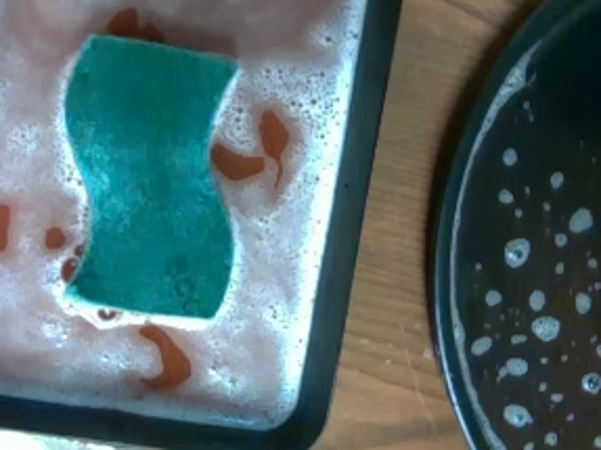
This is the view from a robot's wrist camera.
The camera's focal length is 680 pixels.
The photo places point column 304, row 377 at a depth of 316 millimetres.
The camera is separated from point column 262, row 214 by 314 millimetres.
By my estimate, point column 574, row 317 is 352 millimetres from the camera.
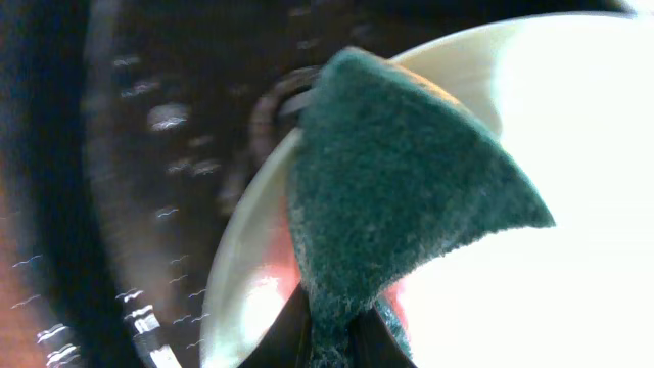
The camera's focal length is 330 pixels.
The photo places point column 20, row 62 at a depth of 86 millimetres.
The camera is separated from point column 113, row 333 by 107 millimetres.
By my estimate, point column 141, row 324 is 107 millimetres from the camera.
